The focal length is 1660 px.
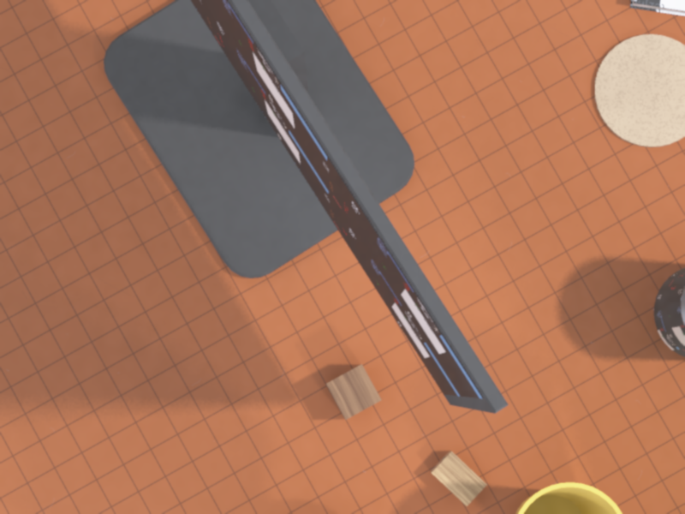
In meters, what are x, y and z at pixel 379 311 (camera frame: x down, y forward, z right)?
(0.042, 1.291, 0.029)

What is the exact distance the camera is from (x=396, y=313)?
1083 mm

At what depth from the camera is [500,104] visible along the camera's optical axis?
130.3 centimetres

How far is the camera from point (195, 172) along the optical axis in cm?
128.8

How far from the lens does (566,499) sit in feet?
4.19

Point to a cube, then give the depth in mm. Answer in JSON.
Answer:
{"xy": [354, 391], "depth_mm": 1255}

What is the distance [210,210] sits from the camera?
1.29 meters

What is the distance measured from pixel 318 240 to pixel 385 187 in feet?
0.22

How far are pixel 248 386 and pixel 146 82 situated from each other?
249 millimetres

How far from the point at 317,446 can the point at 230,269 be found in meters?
0.15

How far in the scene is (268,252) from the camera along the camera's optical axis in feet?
4.21

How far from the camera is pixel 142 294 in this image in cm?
129.1

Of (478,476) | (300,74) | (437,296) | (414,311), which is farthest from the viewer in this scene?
(478,476)

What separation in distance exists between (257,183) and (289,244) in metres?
0.05

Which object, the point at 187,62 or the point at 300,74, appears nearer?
the point at 300,74

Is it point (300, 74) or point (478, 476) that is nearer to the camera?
point (300, 74)

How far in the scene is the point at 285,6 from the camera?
1298 millimetres

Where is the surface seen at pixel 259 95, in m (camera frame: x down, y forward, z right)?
(-0.104, 1.075, -0.054)
